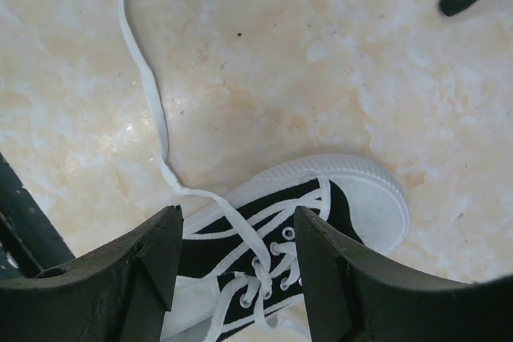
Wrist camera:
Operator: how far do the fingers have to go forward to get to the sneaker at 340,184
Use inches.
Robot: 2.0
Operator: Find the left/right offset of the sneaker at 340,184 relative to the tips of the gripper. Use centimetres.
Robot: 7.1 right
